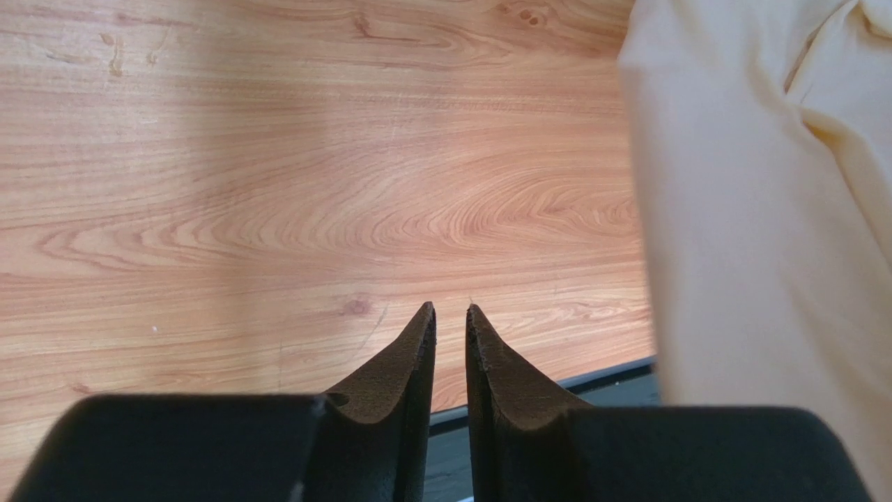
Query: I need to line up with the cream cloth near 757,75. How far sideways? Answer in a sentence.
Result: The side offset from the fingertips to the cream cloth near 757,75 works out to 7.1 in to the right.
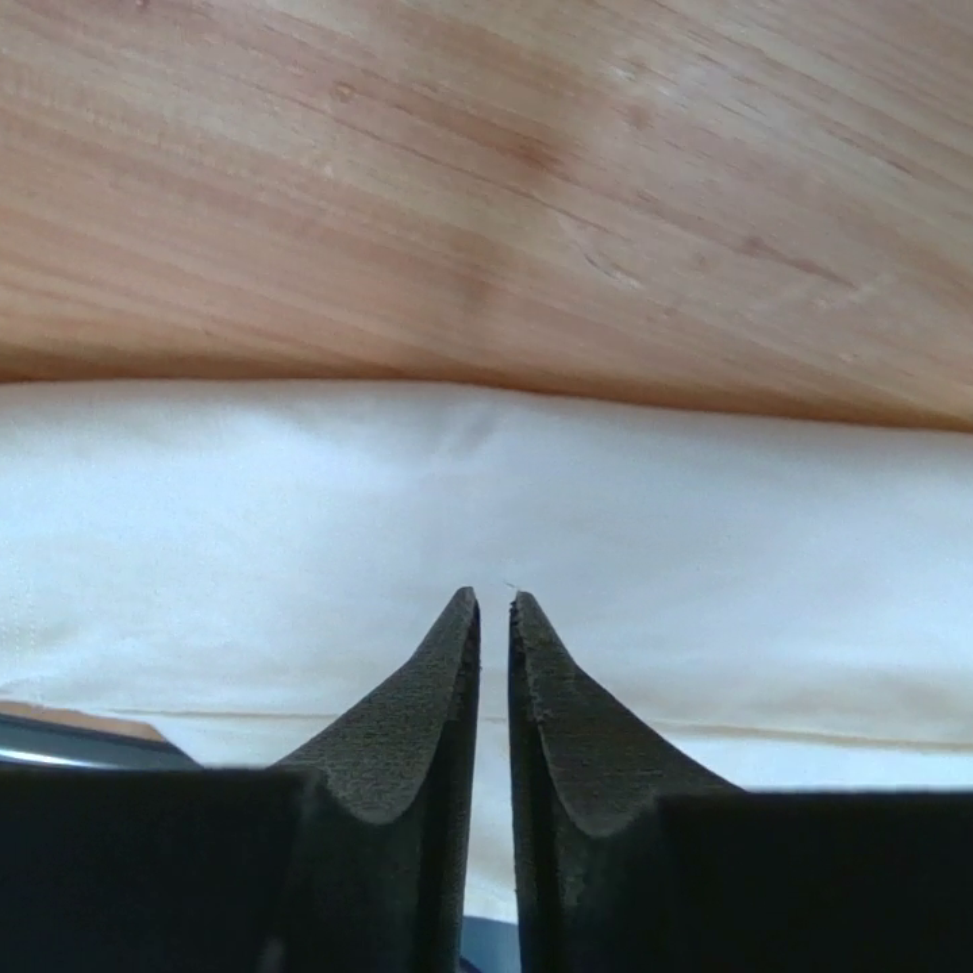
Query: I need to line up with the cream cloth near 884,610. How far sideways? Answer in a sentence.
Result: The side offset from the fingertips to the cream cloth near 884,610 works out to 3.5 in to the right.
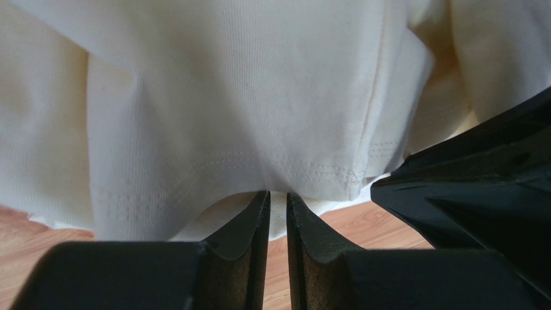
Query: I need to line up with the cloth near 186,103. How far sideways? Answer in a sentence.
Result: The side offset from the fingertips to the cloth near 186,103 works out to 1.3 in to the left.
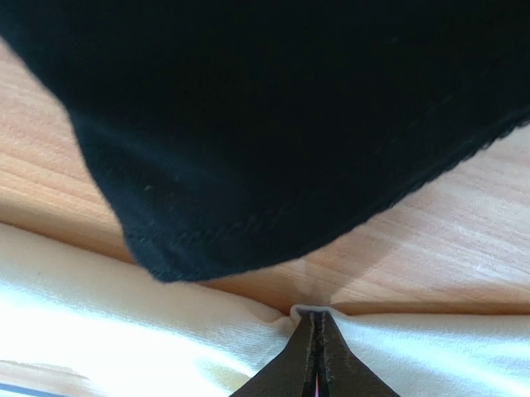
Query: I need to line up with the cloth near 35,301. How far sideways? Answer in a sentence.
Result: The side offset from the fingertips to the cloth near 35,301 works out to 3.1 in to the left.
